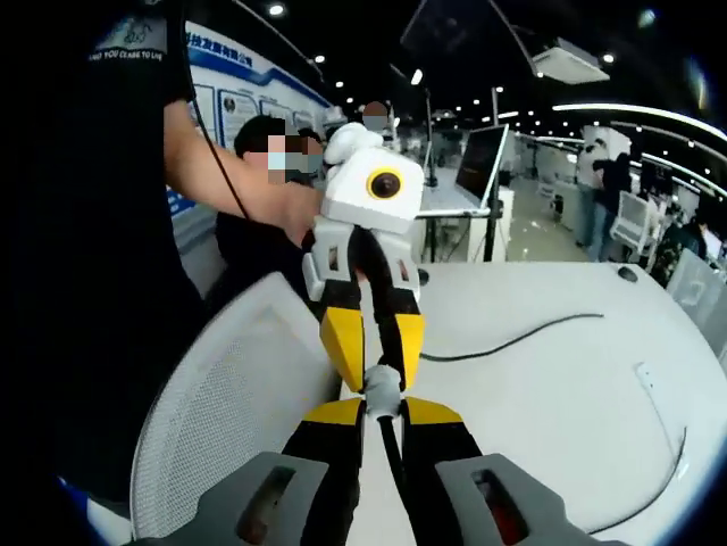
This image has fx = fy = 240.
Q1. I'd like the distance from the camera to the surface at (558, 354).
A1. 13.0 inches.

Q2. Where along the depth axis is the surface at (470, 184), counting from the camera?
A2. 25.4 inches.

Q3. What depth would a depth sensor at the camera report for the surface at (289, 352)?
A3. 12.9 inches.

